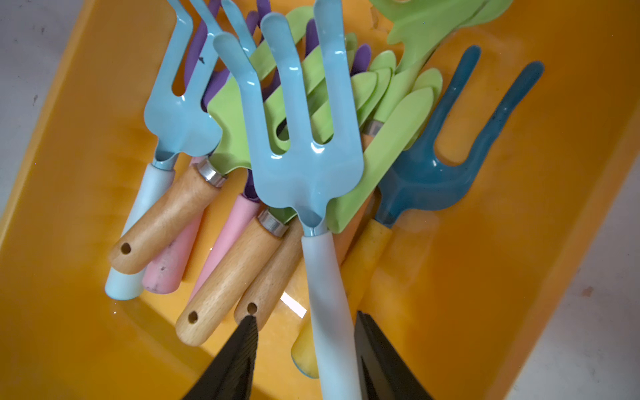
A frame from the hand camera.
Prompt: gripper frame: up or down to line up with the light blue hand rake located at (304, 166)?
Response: Up

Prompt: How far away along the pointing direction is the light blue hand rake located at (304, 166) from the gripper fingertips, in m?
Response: Roughly 0.064 meters

